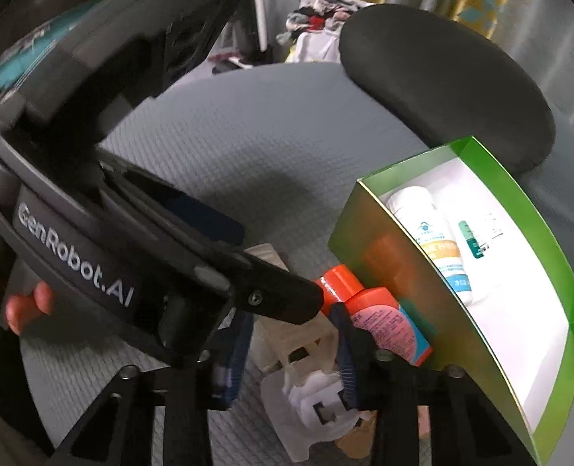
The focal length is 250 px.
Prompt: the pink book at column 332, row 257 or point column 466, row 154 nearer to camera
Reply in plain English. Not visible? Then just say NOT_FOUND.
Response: NOT_FOUND

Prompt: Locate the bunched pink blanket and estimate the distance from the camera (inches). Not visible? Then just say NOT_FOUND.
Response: NOT_FOUND

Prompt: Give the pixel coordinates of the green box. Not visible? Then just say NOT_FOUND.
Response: column 377, row 243

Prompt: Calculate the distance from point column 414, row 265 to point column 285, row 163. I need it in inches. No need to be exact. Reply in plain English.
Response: Looks like 6 in.

